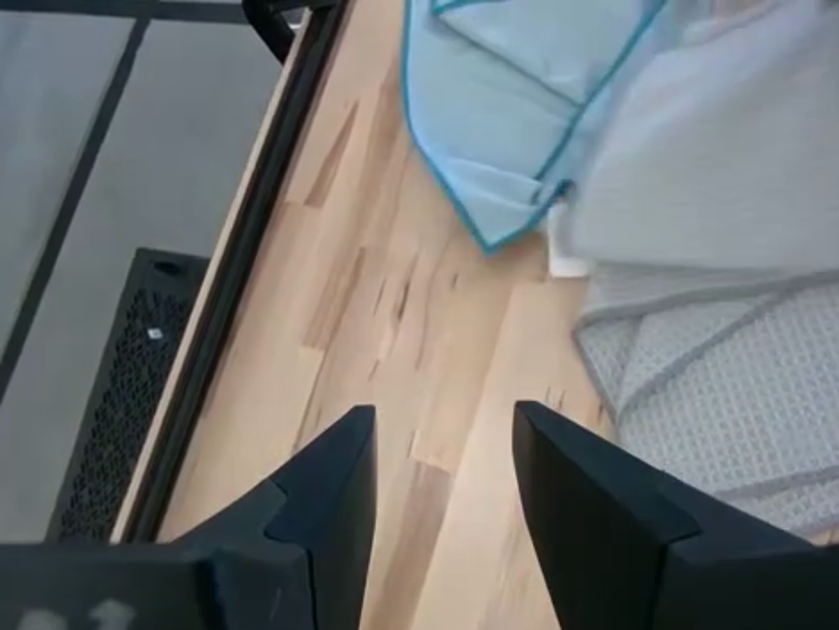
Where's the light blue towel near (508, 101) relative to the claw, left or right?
right
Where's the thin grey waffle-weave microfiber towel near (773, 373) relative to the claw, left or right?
right
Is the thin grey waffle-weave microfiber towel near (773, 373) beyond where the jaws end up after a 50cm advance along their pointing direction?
no
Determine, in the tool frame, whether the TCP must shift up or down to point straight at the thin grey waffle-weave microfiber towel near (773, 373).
down
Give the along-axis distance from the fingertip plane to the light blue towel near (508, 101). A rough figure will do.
0.40m
